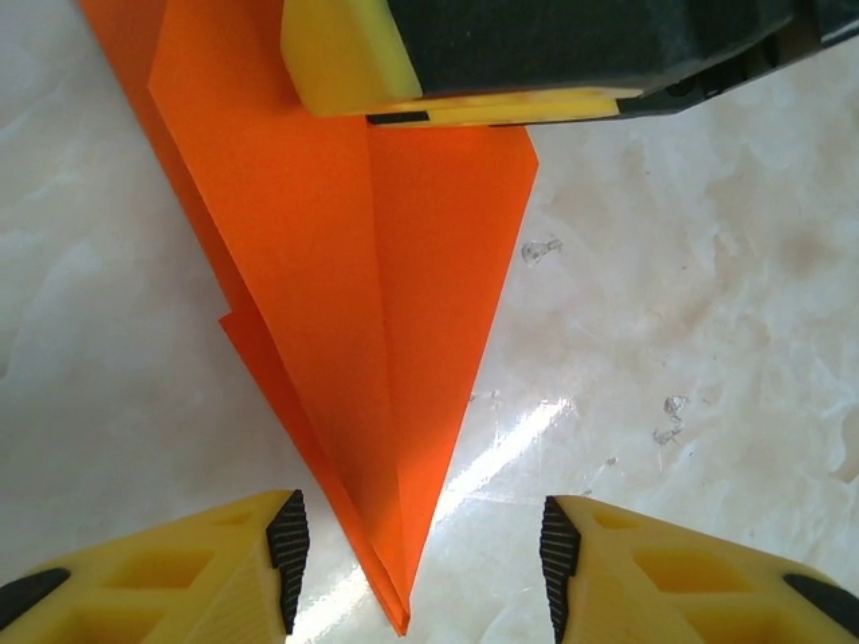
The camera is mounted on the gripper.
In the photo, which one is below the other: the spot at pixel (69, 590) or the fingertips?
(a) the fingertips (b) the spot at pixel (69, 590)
(b)

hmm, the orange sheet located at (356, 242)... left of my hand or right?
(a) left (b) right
(a)

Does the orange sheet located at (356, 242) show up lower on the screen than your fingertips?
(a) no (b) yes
(a)

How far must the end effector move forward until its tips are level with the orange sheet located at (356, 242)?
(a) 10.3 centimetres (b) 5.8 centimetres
(b)

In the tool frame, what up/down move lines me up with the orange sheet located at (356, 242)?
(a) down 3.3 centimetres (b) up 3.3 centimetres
(b)

